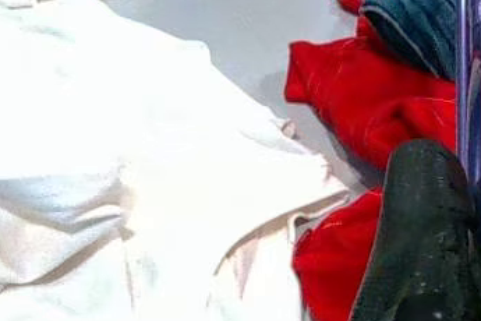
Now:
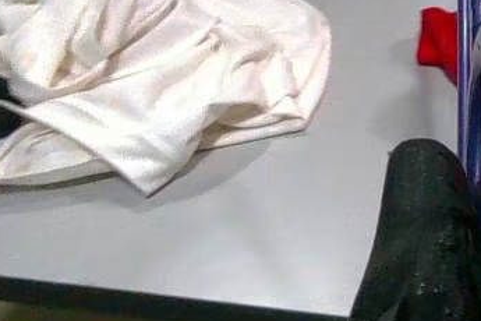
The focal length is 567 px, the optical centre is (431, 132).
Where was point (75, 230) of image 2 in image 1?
out of view
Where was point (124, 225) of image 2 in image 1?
out of view
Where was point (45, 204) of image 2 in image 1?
out of view
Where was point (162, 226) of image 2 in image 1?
out of view
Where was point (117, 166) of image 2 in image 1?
out of view
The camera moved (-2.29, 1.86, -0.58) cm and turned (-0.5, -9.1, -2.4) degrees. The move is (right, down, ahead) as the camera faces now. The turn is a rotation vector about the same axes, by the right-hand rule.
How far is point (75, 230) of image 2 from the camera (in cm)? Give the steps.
Same point in image 1: out of view, so can't triangulate
Depth by eye ≈ 24.7 cm
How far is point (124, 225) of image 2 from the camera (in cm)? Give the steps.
Same point in image 1: out of view, so can't triangulate
Depth by eye ≈ 25.1 cm
